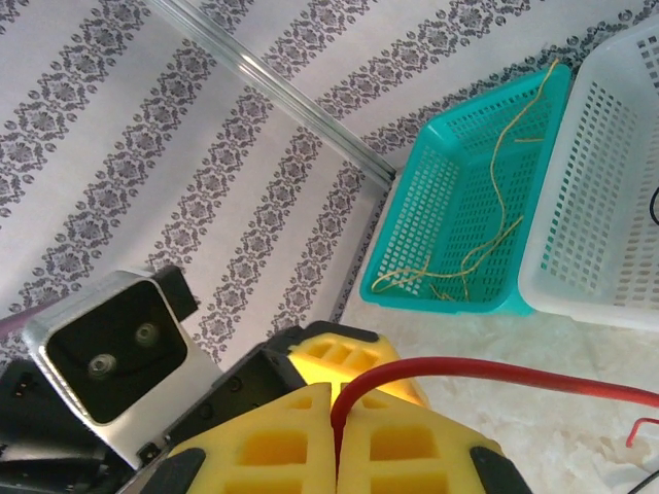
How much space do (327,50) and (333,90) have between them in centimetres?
9.4

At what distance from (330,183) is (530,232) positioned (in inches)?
21.45

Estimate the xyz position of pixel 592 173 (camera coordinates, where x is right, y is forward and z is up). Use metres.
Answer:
(0.300, 0.458, 0.089)

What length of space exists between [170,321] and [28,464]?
10.2 cm

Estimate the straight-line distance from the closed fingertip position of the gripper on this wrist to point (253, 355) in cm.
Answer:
9.6

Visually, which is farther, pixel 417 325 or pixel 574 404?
pixel 417 325

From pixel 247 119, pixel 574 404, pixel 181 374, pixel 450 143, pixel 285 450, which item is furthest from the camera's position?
pixel 247 119

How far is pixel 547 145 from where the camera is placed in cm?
46.8

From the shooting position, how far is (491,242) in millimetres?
588

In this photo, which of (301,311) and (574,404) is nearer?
(574,404)

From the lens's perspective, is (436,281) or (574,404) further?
(436,281)

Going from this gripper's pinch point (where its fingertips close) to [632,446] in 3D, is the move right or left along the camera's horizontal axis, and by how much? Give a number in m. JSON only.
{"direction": "right", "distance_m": 0.273}

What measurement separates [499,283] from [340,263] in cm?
42.1

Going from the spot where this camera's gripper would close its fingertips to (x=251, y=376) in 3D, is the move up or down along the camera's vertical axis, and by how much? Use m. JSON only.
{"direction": "down", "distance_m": 0.020}

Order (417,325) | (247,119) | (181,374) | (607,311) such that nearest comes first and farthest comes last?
(181,374) → (607,311) → (417,325) → (247,119)

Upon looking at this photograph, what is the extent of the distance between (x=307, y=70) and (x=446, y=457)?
812mm

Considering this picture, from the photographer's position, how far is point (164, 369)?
6.36 inches

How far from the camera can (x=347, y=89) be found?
2.572 feet

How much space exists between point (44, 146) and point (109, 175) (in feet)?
0.319

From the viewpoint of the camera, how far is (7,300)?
0.594m

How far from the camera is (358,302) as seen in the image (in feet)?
2.619

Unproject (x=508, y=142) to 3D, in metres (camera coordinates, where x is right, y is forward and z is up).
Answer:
(0.286, 0.645, 0.174)

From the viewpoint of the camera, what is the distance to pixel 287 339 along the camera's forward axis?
0.606 ft

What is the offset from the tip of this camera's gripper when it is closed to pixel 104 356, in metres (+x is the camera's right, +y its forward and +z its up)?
(-0.081, 0.050, -0.002)

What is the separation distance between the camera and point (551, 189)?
43.7 cm

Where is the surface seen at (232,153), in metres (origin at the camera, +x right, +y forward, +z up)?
(-0.190, 0.790, 0.190)

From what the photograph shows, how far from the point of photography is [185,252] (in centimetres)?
73.6
